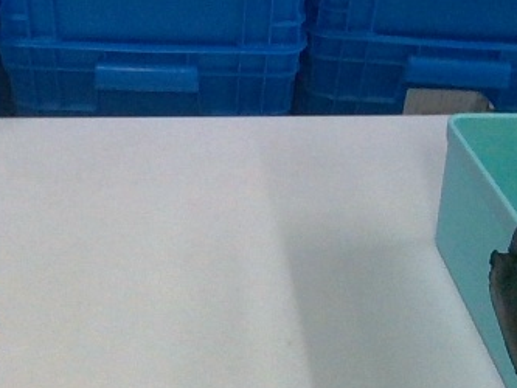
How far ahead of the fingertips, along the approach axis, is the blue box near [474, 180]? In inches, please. ~8.8 inches
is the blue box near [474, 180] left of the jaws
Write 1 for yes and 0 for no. 0
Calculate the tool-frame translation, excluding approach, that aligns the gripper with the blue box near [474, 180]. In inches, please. right: 6.3 inches, then down: 6.4 inches
